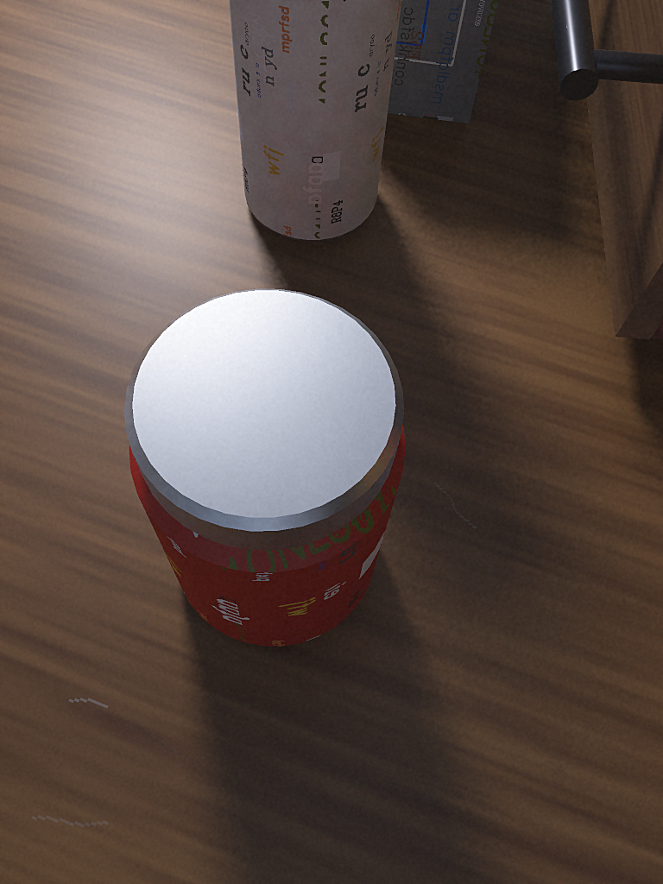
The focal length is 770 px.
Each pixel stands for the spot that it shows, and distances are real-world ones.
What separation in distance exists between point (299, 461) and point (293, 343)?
0.091ft

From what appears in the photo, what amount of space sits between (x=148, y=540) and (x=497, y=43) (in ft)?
0.93

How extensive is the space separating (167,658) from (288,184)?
6.49 inches

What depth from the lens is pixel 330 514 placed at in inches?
5.83

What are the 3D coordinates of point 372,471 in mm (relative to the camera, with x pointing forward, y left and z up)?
(151, -8, -6)

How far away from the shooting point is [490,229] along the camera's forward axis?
30.9 cm

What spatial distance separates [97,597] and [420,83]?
24.0 centimetres

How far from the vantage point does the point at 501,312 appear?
0.953 ft

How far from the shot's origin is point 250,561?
16.0cm

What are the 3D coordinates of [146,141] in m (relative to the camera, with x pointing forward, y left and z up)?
(0.323, 0.078, 0.126)

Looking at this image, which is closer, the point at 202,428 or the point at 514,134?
the point at 202,428

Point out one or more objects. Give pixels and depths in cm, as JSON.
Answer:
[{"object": "jar", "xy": [268, 458], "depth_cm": 15.1}]

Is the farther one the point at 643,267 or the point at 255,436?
the point at 643,267

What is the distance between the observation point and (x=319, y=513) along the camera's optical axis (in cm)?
14.7

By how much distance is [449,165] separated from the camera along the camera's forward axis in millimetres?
324

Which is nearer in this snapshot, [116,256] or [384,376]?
[384,376]

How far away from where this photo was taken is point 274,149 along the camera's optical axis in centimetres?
26.1

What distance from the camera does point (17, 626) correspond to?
231 millimetres
